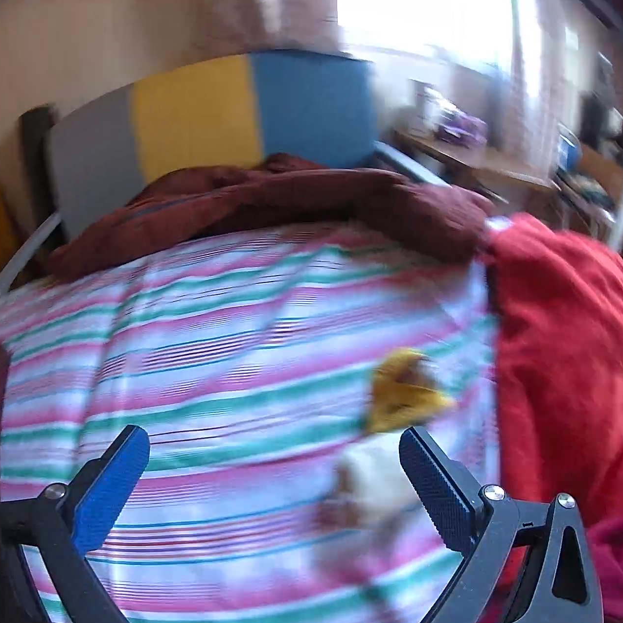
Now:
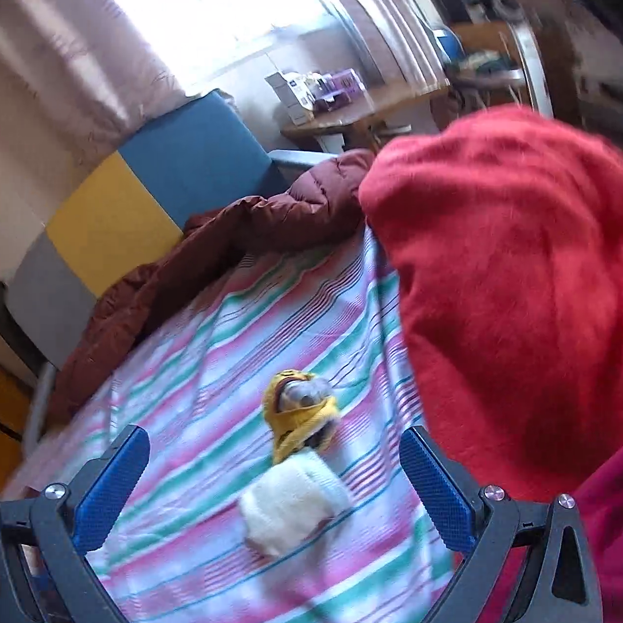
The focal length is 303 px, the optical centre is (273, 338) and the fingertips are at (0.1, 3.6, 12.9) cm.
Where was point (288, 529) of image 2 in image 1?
[401, 503]
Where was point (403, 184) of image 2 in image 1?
[539, 258]
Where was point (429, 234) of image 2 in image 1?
[546, 308]
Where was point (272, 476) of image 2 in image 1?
[386, 443]
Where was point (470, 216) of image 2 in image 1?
[579, 316]
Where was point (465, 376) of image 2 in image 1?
[539, 424]
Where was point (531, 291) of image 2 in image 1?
[598, 391]
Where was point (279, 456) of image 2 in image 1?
[388, 424]
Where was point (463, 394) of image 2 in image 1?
[535, 436]
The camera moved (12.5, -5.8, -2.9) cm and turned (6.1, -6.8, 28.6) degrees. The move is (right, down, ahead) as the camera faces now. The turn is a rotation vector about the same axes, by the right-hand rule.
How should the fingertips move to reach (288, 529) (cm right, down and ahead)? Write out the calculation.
Match in image 1: (401, 503)
Lens distortion: too large to triangulate
Depth ~ 16.3 cm
Right of the camera ~ 0.9 cm
Down from the camera ~ 12.1 cm
From the fingertips = (right, down, depth) - fingertips = (0.9, 12.1, 16.3) - (0.1, 3.6, 12.9) = (0.8, 8.5, 3.4) cm
Is that point where the fingertips would close? no
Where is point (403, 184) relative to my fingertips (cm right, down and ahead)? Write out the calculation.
Match in image 1: (539, 258)
Lens distortion: too large to triangulate
Depth ~ 23.6 cm
Right of the camera ~ 12.1 cm
Down from the camera ~ -14.4 cm
From the fingertips = (right, down, depth) - fingertips = (12.1, -14.4, 23.6) - (0.1, 3.6, 12.9) = (12.0, -18.0, 10.7) cm
Is that point where the fingertips would close? no
